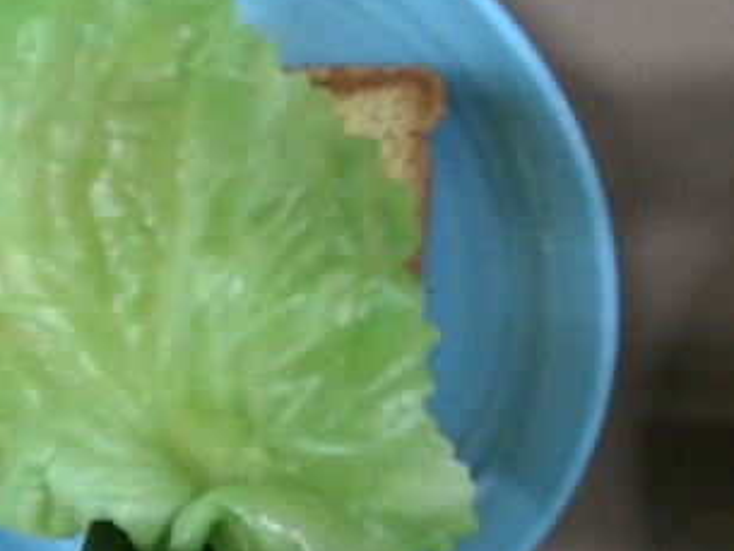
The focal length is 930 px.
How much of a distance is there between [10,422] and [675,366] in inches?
5.95

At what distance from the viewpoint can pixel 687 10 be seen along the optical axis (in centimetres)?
20.5

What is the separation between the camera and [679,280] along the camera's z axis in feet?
0.725

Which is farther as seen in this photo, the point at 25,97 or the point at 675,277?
the point at 675,277

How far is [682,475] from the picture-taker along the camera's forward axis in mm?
235

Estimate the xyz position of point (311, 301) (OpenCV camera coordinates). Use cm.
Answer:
(-0.9, 0.4, 14.3)

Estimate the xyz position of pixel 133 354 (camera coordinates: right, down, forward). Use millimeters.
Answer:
(-37, 12, 142)

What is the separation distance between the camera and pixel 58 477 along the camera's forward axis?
0.143m

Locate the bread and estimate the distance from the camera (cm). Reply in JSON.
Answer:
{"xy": [393, 119], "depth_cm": 19.7}

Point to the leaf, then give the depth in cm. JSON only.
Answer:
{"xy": [121, 285], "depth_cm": 14.1}

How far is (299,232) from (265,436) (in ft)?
0.105

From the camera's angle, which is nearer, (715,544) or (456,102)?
(456,102)

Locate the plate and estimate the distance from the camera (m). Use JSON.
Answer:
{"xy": [542, 309], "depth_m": 0.205}

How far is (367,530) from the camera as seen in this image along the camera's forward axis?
0.150 meters

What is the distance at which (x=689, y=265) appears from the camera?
220 mm

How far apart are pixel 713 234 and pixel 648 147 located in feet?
0.079

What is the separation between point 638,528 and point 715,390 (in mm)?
40

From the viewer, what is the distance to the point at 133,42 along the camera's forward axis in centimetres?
14.1

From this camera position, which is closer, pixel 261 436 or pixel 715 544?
pixel 261 436

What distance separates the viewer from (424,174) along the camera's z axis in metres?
0.200
